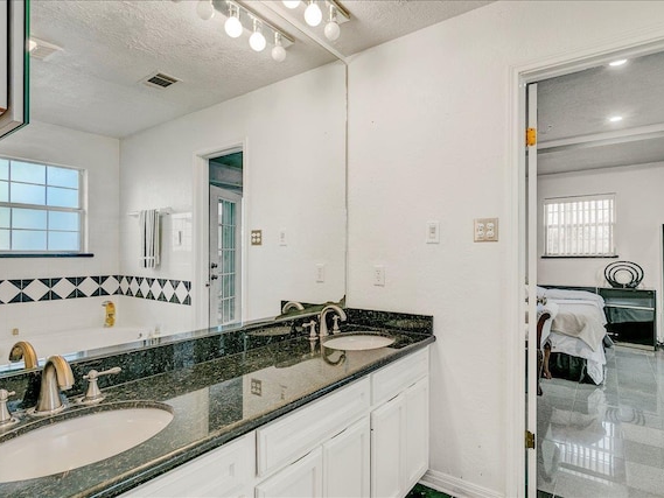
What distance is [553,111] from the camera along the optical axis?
3.60m

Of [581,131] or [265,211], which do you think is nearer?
[265,211]

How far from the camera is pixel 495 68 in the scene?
1.93m

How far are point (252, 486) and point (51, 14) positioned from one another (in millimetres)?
1583

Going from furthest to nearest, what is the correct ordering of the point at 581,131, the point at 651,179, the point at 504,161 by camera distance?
the point at 651,179 > the point at 581,131 > the point at 504,161

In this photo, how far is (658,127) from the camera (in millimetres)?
3985

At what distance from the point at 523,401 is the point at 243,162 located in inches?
72.3

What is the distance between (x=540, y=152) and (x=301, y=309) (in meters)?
4.06

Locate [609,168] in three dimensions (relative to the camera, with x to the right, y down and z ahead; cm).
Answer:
(438, -127, 600)

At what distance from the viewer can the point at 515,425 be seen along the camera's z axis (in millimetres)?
1850

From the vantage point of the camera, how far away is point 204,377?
144cm

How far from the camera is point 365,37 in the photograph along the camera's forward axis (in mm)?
2249

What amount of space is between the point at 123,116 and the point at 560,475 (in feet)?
9.39

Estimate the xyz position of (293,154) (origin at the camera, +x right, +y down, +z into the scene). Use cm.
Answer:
(-23, -57, 236)

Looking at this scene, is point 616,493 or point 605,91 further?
point 605,91

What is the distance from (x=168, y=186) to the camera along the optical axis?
62.6 inches

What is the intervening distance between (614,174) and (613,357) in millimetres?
2894

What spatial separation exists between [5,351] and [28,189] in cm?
49

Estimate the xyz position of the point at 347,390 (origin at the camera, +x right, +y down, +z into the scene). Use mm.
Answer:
(59, 544, 1494)

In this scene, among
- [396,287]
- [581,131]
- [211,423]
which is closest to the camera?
[211,423]

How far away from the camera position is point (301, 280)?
7.72 ft

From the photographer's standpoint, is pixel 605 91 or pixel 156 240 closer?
pixel 156 240

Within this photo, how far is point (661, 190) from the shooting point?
5582 mm
